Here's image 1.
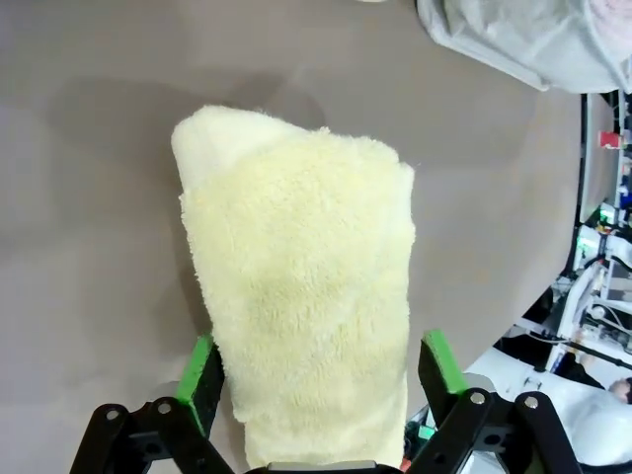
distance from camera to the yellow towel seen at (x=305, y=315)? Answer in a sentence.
The camera sees the yellow towel seen at (x=305, y=315) at a depth of 0.103 m.
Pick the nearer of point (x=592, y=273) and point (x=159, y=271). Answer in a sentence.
When point (x=592, y=273) and point (x=159, y=271) are compared by distance to the camera, the closer is point (x=159, y=271).
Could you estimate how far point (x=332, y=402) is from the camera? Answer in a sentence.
From where the picture was taken, point (x=332, y=402) is about 0.114 m away.
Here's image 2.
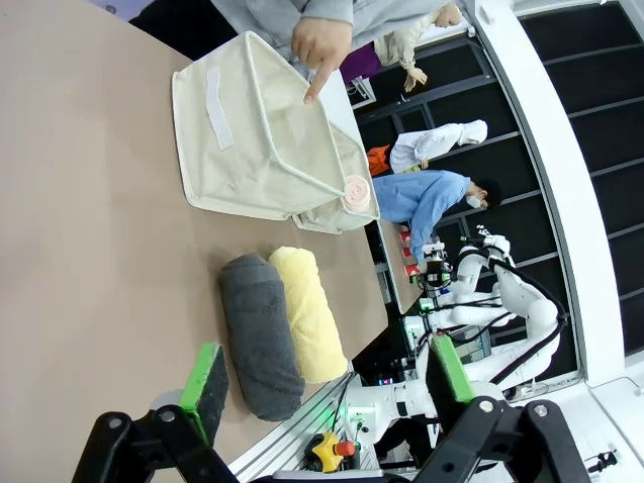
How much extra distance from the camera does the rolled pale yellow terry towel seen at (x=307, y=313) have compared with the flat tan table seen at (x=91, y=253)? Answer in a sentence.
The difference in camera distance, the rolled pale yellow terry towel seen at (x=307, y=313) minus the flat tan table seen at (x=91, y=253), is 0.262 m.
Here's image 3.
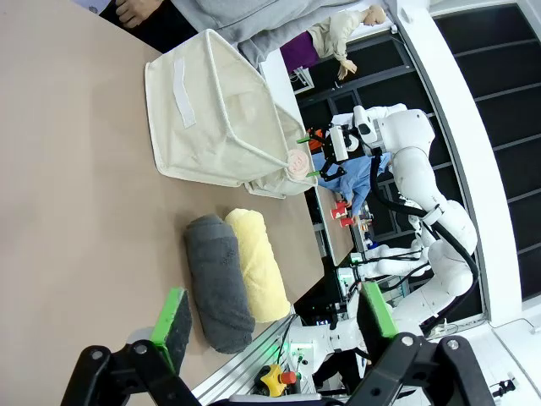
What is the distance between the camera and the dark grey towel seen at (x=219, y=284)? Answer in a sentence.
Looking through the camera, the dark grey towel seen at (x=219, y=284) is about 0.427 m away.
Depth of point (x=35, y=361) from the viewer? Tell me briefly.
The depth at point (x=35, y=361) is 0.193 m.
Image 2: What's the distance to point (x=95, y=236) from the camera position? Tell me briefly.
The image puts point (x=95, y=236) at a depth of 0.302 m.
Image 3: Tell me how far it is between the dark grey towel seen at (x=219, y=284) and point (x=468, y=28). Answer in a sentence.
The actual distance between the dark grey towel seen at (x=219, y=284) and point (x=468, y=28) is close to 4.866 m.
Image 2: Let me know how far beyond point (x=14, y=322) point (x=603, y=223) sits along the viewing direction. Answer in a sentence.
The camera's distance to point (x=603, y=223) is greater than its distance to point (x=14, y=322) by 2.977 m.
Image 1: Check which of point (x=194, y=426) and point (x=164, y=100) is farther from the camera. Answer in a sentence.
When point (x=194, y=426) and point (x=164, y=100) are compared by camera distance, the farther is point (x=164, y=100).
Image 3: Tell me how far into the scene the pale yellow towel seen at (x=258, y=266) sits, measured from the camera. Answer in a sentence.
Seen from the camera, the pale yellow towel seen at (x=258, y=266) lies at a depth of 0.559 m.
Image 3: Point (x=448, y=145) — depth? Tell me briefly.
The camera sees point (x=448, y=145) at a depth of 3.616 m.
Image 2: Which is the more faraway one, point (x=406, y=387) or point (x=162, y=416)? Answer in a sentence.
Of point (x=406, y=387) and point (x=162, y=416), the more remote from the camera is point (x=406, y=387).
